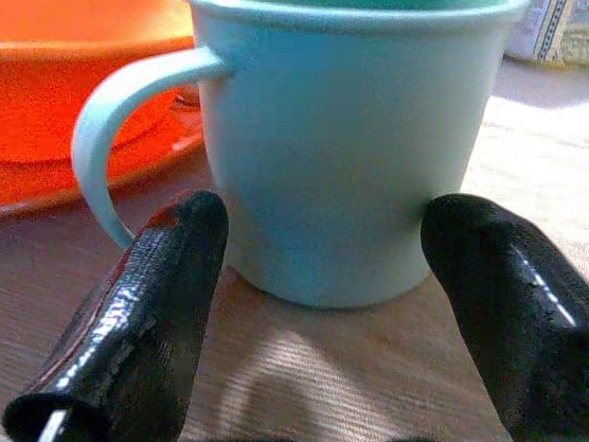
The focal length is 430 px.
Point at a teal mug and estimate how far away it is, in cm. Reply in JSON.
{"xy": [343, 77], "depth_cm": 8.0}
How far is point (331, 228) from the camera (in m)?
0.10
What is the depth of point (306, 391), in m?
0.10
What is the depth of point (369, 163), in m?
0.09
